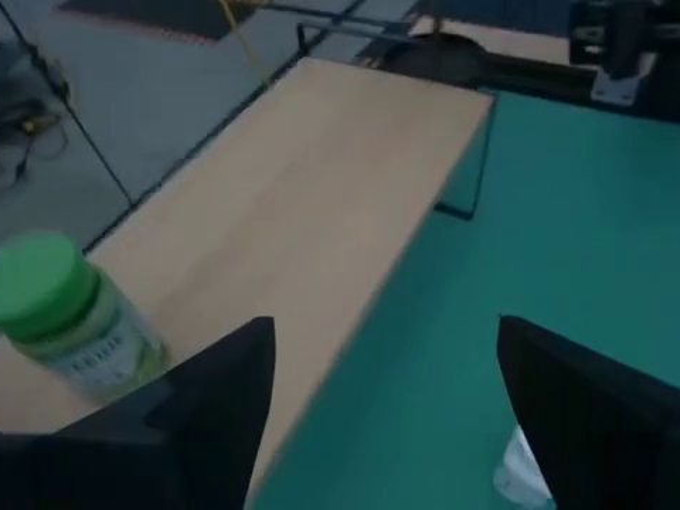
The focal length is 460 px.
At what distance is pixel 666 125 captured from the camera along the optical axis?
1.859 ft

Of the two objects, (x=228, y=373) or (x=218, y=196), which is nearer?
(x=228, y=373)

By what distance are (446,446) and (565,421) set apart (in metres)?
0.307

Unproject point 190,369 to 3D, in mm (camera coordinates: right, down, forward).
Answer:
(-25, 19, 78)

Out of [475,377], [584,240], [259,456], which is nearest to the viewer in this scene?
[259,456]

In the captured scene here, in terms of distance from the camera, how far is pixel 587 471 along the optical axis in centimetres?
7.3

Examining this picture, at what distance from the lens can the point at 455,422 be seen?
367 mm

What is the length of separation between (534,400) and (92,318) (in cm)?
18.5

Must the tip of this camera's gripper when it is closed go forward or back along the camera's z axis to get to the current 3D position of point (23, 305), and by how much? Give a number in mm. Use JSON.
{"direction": "forward", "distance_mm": 71}

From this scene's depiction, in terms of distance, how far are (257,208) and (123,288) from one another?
104 mm

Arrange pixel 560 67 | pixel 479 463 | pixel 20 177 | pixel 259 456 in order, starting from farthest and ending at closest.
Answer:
pixel 20 177 → pixel 560 67 → pixel 479 463 → pixel 259 456

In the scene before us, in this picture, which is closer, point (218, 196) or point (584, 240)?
point (218, 196)

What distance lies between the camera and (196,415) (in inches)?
2.55

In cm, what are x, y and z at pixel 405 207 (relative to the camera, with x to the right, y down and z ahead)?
(4.6, -3.3, 32.1)

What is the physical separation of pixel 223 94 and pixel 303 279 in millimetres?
2237

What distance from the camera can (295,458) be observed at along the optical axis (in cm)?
36.4

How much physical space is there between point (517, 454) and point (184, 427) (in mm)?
286

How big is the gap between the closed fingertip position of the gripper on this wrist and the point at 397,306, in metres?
0.339

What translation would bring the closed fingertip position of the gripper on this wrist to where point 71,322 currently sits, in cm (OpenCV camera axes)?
(-12.6, 0.8, 8.5)

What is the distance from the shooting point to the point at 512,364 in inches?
3.85

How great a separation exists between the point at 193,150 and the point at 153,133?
0.268 m

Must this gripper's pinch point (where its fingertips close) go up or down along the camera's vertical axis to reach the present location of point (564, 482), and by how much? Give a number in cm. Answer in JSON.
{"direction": "down", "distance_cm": 2.0}

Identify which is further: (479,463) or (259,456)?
(479,463)

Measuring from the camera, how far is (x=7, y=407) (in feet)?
0.839

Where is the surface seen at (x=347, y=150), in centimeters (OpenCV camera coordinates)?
(0.6, -8.3, 36.7)

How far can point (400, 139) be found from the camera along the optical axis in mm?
369

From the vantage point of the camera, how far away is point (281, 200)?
0.339 meters
